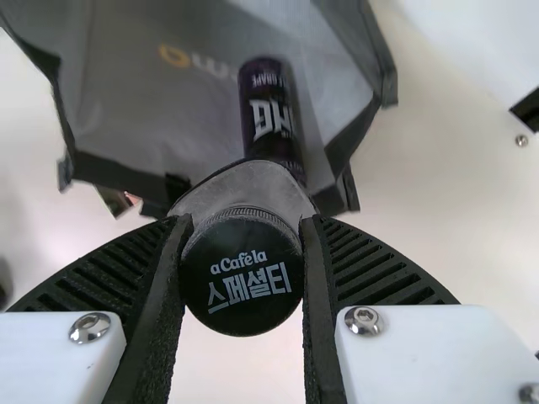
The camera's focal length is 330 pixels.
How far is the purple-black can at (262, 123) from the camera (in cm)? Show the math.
True size ≈ 5.2 cm
Edges: (242, 127), (294, 119)
Size in pixels = √((294 - 242)² + (127 - 119)²) = 53 px
Depth = focal length · true size / size in pixels = 330 · 5.2 / 53 = 32.4 cm
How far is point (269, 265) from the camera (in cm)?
10.0
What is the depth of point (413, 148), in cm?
38.3
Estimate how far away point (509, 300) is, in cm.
34.1
